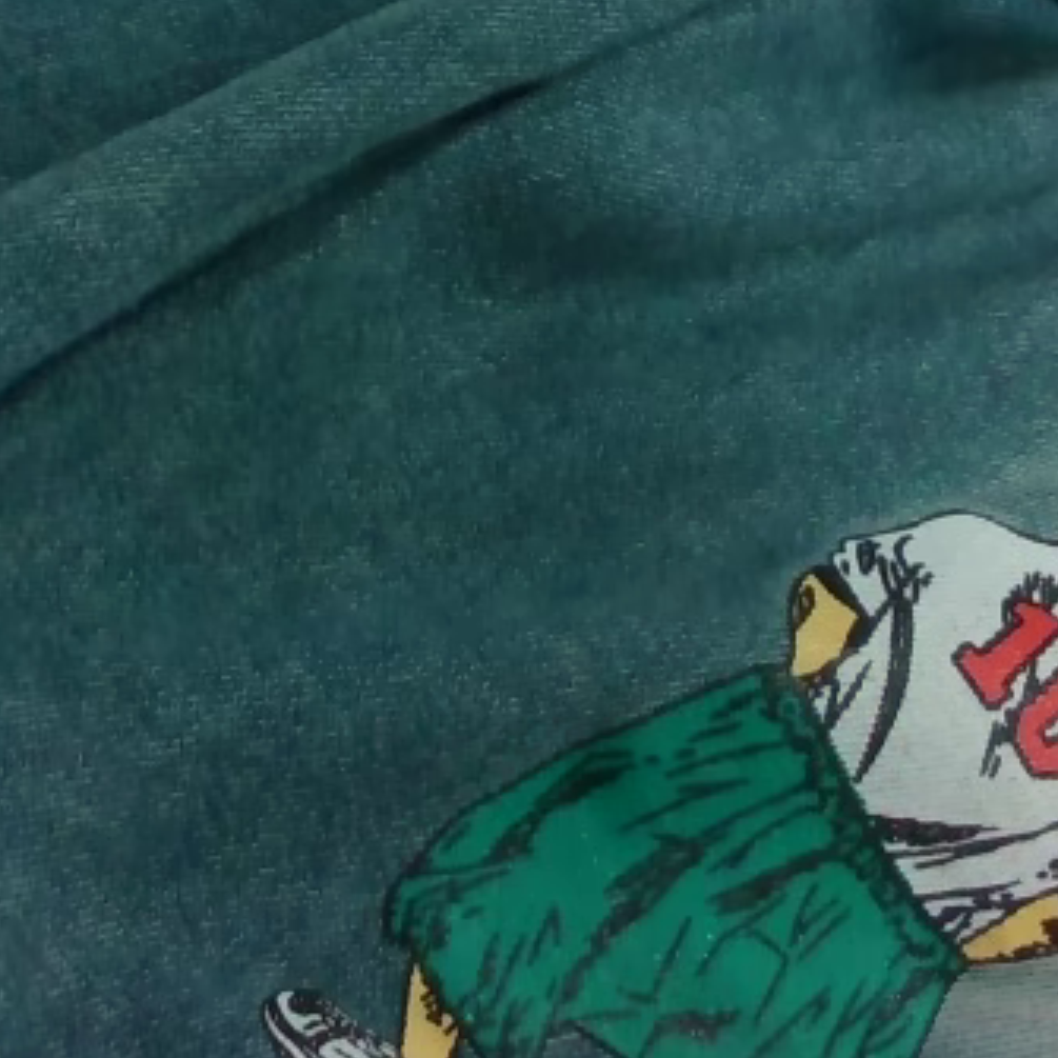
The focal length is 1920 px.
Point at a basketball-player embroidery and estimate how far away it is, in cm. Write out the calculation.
Pixel: (746, 892)
Edge pixels: (680, 701), (921, 1041)
Apparent span = √((921 − 680)² + (1041 − 701)²) = 417 px
Physical span ≈ 5.0 cm
Depth = focal length × physical span / apparent span = 1920 × 5.0 / 417 = 23.0 cm
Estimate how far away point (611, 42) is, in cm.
25.4
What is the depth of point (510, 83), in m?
0.249
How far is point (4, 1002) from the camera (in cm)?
20.5
